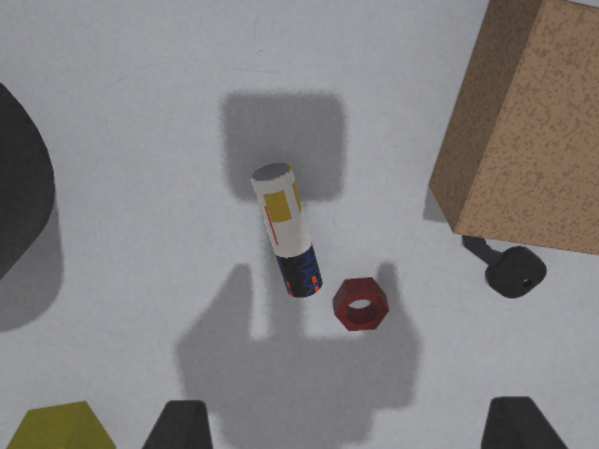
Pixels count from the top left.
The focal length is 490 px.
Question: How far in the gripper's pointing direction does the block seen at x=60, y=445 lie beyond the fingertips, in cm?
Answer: 8.3cm.

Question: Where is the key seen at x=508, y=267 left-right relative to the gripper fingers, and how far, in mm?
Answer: 71mm right.

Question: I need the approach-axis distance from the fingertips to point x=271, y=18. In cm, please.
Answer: 10.2cm.

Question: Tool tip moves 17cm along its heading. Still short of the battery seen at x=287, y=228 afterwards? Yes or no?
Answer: No.

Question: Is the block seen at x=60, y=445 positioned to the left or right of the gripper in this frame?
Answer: Left.

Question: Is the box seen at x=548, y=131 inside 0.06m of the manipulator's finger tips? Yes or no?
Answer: No.

